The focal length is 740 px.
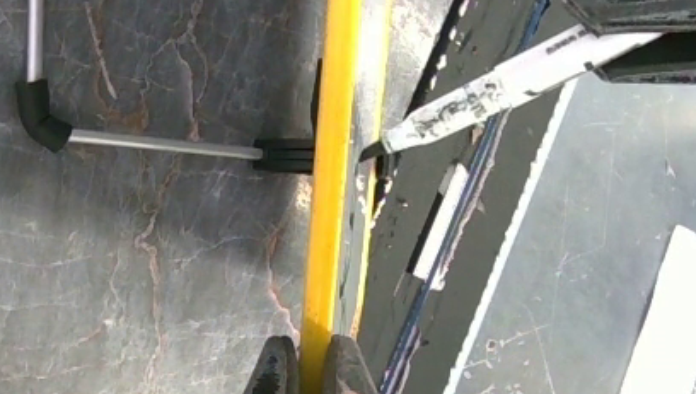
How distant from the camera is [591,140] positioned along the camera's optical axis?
530 mm

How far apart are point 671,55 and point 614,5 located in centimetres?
1.8

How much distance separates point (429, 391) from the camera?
0.433m

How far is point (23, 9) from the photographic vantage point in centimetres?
24.8

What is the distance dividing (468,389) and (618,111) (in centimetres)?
23.6

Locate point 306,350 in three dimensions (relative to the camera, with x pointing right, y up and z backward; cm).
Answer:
(-0.8, -2.8, -13.2)

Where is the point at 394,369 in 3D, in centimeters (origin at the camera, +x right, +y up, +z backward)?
(2.6, -9.7, -40.9)

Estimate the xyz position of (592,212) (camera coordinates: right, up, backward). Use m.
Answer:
(0.178, -0.012, -0.546)

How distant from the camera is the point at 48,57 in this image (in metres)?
0.255

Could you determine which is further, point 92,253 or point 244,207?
point 244,207

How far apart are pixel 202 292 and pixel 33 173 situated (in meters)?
0.089

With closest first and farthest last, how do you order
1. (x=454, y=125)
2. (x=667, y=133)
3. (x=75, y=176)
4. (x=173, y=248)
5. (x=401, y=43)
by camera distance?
(x=454, y=125) < (x=75, y=176) < (x=173, y=248) < (x=401, y=43) < (x=667, y=133)

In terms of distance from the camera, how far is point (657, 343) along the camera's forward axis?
2.171 feet

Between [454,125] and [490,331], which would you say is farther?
[490,331]

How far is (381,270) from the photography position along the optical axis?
395 mm

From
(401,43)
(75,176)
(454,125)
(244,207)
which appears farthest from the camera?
(401,43)

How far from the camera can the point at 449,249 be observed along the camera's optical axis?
1.404 feet

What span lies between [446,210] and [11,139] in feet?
0.804

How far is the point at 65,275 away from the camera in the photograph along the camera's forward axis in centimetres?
26.9

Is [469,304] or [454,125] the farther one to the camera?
[469,304]

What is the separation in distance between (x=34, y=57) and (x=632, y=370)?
55.9 cm

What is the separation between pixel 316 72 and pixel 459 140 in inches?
4.68

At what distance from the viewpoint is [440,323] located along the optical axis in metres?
0.433
